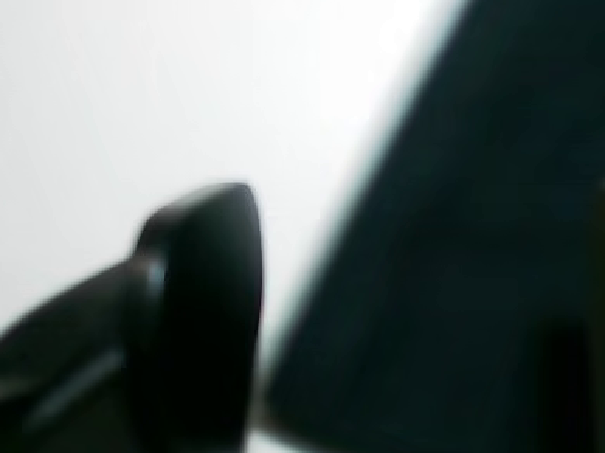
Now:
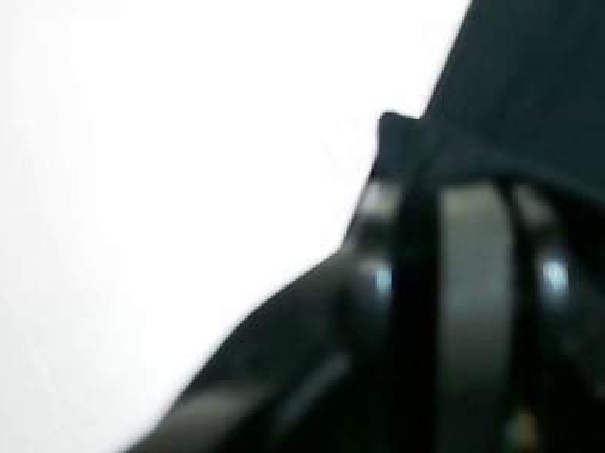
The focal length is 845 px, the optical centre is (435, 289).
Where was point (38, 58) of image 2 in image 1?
out of view
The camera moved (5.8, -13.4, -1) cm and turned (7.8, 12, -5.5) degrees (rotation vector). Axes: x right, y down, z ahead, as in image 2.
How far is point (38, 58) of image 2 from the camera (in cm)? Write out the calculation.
Same point in image 1: out of view, so can't triangulate
Depth ≈ 22.7 cm
